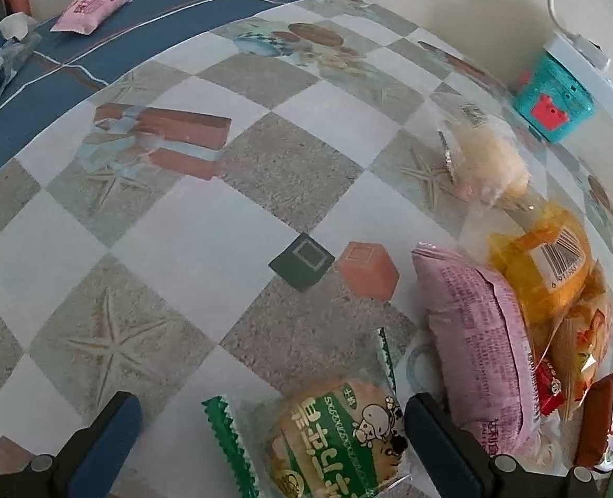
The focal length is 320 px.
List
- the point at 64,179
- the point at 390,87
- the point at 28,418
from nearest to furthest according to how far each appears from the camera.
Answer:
the point at 28,418
the point at 64,179
the point at 390,87

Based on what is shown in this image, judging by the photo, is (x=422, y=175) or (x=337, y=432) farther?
(x=422, y=175)

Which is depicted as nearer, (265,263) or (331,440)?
(331,440)

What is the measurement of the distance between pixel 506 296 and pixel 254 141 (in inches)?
5.88

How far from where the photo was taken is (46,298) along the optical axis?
11.0 centimetres

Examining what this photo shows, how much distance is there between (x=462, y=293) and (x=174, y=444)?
0.128m

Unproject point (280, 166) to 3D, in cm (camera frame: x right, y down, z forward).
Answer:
(-1.3, -4.4, 16.8)

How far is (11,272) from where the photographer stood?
4.31 inches

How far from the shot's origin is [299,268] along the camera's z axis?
143mm

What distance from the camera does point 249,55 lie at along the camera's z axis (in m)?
0.218

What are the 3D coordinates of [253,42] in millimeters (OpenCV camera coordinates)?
(-38, -178, 230)

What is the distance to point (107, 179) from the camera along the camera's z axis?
144mm

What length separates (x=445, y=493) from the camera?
0.224 feet

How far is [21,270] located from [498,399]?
219 mm

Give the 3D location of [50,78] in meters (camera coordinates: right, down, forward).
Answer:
(-0.202, -0.157, 0.178)

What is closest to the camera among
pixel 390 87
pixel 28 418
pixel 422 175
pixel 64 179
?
pixel 28 418

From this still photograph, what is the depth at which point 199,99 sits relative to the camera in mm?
182

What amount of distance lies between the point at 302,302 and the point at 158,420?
7.7cm

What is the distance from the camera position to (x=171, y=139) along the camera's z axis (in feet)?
0.534

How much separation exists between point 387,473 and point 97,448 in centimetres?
9.5

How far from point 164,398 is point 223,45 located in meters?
0.254

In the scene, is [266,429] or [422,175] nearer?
[266,429]

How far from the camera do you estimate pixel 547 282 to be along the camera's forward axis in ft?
0.438
